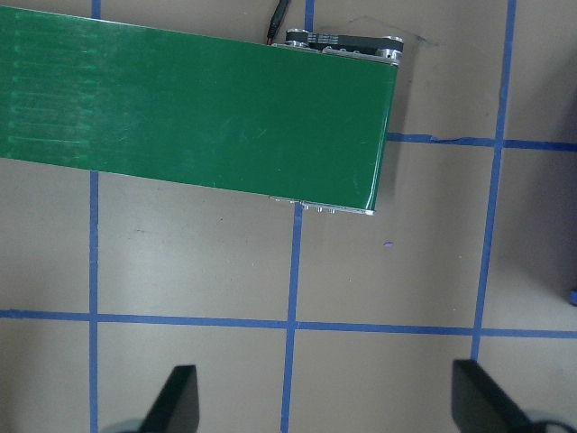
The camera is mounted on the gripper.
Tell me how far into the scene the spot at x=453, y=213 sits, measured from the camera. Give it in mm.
516
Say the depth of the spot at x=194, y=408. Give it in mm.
141
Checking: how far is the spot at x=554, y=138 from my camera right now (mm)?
509
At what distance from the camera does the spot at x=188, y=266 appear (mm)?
512
